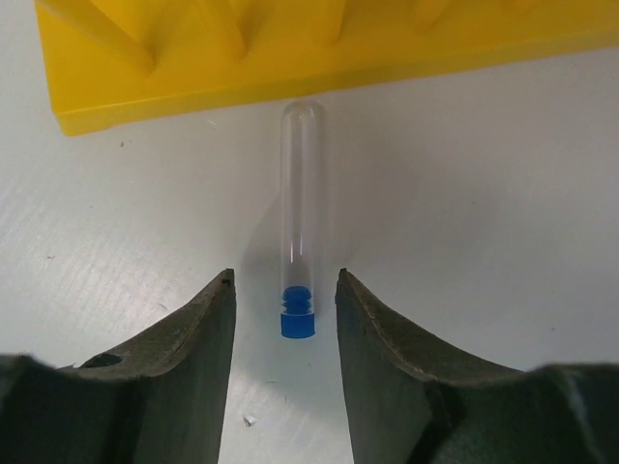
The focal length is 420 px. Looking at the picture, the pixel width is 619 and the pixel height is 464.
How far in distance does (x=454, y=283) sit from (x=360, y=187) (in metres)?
0.051

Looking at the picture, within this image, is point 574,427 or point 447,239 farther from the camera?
point 447,239

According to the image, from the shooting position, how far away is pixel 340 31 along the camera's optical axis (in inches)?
5.44

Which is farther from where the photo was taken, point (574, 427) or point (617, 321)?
point (617, 321)

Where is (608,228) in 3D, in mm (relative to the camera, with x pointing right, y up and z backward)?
(111, 1, -158)

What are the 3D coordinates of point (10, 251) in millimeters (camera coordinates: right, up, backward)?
(-117, -8, -157)

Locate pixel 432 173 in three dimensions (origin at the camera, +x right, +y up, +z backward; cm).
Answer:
(4.5, 2.2, -15.6)

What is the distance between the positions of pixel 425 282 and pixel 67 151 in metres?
0.145

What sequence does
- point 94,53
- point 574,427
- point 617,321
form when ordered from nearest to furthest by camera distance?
point 574,427 → point 94,53 → point 617,321

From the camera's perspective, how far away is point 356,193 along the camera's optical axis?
0.156 metres

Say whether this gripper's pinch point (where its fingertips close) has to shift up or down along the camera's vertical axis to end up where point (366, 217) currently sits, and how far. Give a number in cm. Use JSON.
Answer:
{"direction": "up", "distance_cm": 2.2}

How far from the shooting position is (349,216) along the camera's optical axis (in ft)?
0.514

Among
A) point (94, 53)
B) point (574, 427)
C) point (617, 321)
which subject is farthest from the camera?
point (617, 321)

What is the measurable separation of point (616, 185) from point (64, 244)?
20.9 cm

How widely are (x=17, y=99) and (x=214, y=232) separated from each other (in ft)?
0.300

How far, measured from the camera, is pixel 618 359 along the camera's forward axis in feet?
0.526

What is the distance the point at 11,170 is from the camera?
0.508 ft

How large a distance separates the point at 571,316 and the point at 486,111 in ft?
0.272

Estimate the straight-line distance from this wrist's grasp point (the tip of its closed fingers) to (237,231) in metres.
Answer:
0.027

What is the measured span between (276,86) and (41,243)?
0.108m

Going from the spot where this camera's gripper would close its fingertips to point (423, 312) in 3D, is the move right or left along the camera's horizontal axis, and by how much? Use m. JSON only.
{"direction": "right", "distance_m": 0.051}

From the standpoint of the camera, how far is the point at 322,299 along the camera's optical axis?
15.8cm

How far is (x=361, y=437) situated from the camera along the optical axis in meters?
0.096

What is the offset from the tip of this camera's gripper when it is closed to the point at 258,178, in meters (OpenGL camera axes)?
(-0.011, 0.037, -0.006)

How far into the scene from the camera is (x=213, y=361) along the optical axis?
0.096m

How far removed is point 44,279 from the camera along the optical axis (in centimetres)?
15.7
